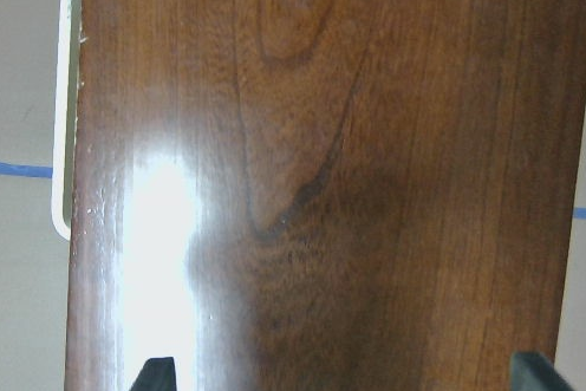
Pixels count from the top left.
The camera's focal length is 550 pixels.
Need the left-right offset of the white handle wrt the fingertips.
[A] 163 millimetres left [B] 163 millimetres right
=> A
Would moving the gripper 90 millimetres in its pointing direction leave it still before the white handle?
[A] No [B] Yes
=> B
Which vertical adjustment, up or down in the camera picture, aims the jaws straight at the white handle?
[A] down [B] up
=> B
